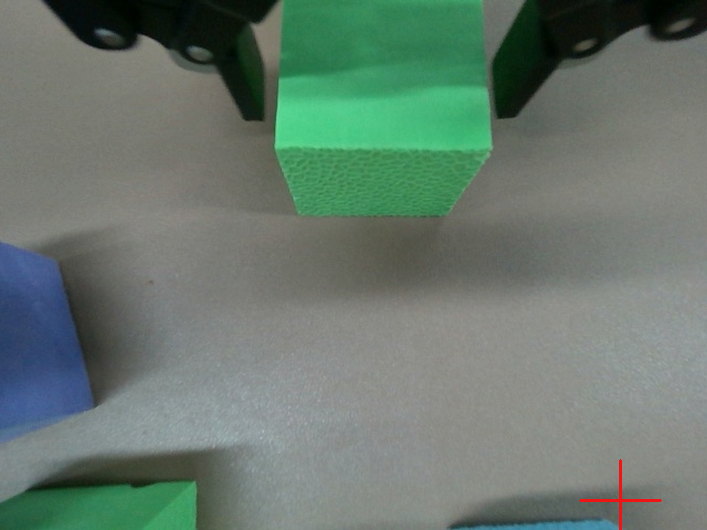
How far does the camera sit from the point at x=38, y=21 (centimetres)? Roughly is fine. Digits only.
18
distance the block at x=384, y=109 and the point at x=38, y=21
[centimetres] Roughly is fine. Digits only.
17
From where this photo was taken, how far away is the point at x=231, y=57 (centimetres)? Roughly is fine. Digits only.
11
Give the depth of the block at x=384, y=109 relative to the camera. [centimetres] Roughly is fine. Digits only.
11
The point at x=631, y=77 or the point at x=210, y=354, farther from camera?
point at x=631, y=77
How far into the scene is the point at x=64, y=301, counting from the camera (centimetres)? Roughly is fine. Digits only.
16
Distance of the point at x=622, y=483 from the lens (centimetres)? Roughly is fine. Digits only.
15
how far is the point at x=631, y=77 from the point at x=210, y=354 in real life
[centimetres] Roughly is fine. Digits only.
21
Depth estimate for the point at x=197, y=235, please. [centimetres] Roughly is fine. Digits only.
17
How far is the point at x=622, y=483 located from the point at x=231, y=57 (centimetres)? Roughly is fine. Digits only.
19
